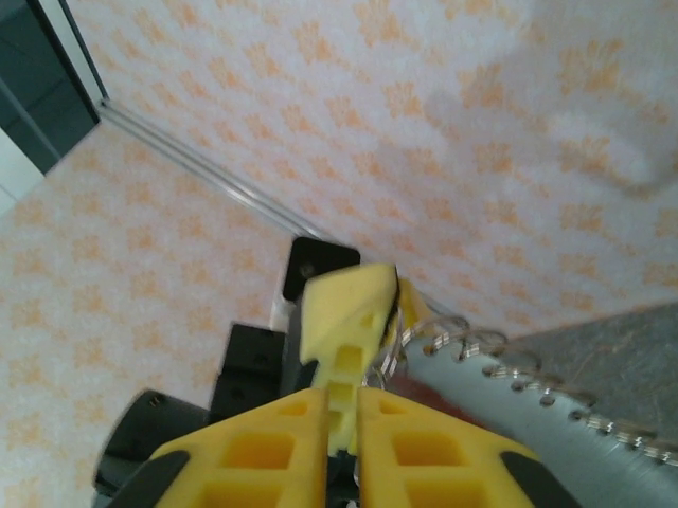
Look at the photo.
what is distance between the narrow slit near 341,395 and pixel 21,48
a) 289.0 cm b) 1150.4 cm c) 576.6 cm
a)

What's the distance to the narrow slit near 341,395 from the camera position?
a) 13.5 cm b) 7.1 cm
a)

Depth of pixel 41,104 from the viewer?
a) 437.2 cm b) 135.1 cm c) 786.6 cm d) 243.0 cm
d)

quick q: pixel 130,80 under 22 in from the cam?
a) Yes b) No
b)

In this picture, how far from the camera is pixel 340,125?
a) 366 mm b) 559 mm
b)

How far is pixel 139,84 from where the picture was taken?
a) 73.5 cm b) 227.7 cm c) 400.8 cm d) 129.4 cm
a)

